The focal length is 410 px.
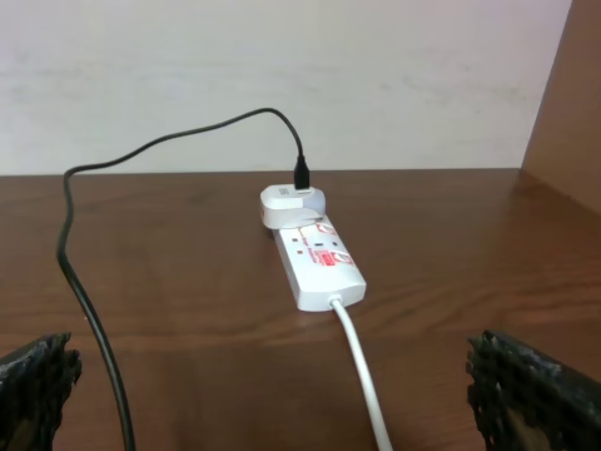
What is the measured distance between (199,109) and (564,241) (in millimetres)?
484

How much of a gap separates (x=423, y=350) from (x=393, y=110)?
1.351ft

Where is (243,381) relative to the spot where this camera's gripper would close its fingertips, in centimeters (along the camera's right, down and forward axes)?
(-3.2, 7.7, 19.2)

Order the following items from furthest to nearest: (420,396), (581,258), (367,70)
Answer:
(367,70) > (581,258) > (420,396)

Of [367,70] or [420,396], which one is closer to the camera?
[420,396]

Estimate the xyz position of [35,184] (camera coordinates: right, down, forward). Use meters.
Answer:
(-0.367, -0.056, 0.527)

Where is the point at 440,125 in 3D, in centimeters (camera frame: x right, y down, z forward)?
(21.9, -15.8, 66.5)

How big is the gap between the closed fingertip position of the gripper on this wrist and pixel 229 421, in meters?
0.19

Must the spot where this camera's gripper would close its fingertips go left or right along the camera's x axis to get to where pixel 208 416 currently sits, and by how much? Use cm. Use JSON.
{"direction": "left", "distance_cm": 5.1}

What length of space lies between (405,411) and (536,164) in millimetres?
560

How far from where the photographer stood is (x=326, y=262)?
1.235 ft

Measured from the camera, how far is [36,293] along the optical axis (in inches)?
13.52

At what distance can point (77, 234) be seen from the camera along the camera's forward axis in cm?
43.1

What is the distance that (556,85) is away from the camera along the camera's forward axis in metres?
0.64

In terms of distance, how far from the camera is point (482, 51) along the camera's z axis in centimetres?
62.1

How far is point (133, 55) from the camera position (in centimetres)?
50.8

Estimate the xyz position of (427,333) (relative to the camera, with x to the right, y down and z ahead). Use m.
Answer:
(0.103, 0.089, 0.345)

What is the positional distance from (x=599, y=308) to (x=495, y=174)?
31.4 cm

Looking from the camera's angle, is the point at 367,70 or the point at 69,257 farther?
the point at 367,70

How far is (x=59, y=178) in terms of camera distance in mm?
548

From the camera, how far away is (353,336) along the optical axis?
32.0cm

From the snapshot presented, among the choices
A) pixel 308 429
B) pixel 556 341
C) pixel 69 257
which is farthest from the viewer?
pixel 69 257

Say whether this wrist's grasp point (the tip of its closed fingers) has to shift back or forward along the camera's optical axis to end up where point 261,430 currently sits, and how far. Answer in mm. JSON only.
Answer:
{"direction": "forward", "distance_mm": 162}

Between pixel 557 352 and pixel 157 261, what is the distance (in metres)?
0.36

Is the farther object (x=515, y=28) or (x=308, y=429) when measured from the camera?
(x=515, y=28)

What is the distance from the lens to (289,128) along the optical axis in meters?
0.60

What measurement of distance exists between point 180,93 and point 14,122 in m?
0.23
